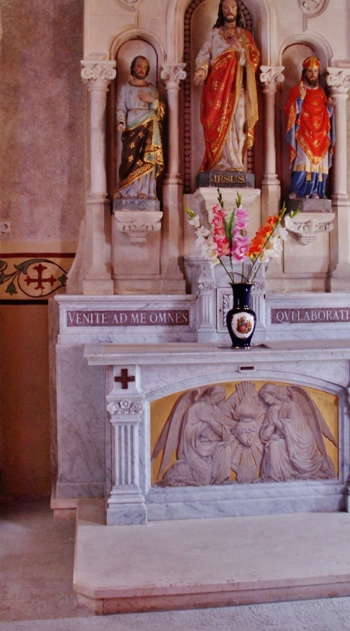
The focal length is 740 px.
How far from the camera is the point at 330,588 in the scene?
3.61 meters

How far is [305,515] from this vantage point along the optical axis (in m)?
4.39

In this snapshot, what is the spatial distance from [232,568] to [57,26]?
3.76 metres

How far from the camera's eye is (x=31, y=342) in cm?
530

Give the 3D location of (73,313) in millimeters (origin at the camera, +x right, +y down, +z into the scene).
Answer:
(-658, -14, 4856)

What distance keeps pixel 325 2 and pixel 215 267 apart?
2143 millimetres

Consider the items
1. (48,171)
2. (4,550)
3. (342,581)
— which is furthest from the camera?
(48,171)

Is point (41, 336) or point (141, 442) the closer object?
point (141, 442)

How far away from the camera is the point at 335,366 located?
445cm

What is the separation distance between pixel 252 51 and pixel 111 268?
180cm

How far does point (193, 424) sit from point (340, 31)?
2.98m

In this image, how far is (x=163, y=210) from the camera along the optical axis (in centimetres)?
518

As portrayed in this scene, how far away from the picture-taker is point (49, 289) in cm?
528

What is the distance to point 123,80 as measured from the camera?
203 inches

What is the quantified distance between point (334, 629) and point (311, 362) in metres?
1.56

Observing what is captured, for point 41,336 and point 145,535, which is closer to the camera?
point 145,535

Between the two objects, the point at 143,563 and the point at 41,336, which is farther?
the point at 41,336

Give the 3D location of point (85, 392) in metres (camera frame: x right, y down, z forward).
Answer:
(-0.58, 0.49, 4.88)

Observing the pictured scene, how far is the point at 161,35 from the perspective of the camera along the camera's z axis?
5.06m

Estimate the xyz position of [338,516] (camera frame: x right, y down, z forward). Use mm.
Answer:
(944, 1149, 4367)

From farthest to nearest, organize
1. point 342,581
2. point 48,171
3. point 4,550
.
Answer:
1. point 48,171
2. point 4,550
3. point 342,581

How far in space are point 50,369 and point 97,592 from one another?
6.73ft

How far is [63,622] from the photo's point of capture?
344cm
